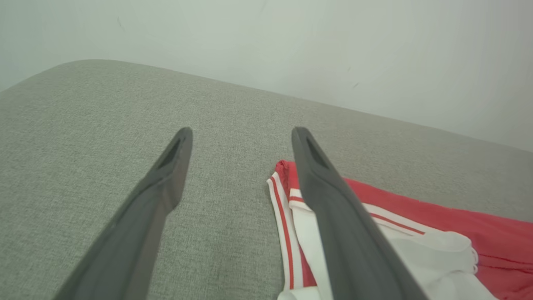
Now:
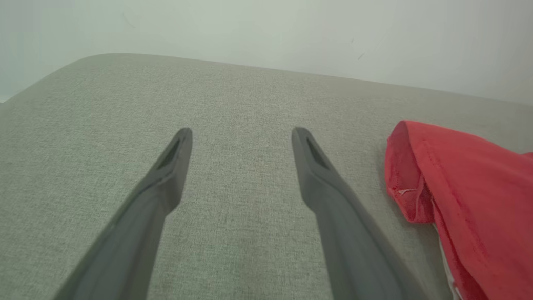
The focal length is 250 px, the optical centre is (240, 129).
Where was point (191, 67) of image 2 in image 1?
[185, 80]
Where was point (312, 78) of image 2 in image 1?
[309, 101]
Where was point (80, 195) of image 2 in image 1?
[54, 224]
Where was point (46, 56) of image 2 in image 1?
[29, 51]
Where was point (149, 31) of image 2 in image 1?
[143, 36]
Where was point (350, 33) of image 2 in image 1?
[346, 57]
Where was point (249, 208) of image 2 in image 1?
[245, 249]
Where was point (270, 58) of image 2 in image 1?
[264, 74]
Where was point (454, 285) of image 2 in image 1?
out of view
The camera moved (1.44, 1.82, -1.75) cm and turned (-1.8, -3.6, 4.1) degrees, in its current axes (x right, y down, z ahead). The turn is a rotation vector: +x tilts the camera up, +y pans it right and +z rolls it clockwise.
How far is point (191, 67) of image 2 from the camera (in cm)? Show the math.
Match in image 1: (185, 80)
Lens distortion: small
With the camera's turn undone = (185, 80) rotated by (1.8, 3.6, -4.1) degrees = (197, 76)
Parallax in y = 76 − 67 = 9 px, too small to triangulate
Depth by eye ≈ 42.6 cm
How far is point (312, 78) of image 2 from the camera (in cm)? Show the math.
Match in image 1: (309, 101)
Lens distortion: small
With the camera's turn undone = (309, 101) rotated by (1.8, 3.6, -4.1) degrees = (324, 87)
Parallax in x = 324 − 312 = 12 px
Pixels from centre = 324 − 240 = 84 px
Depth = (focal length × move right − pixels from centre × move ahead) / parallax = (250 × 1.44 − 84 × (-1.75)) / 12 = (360 − (-147)) / 12 = 507 / 12 = 42.2 cm
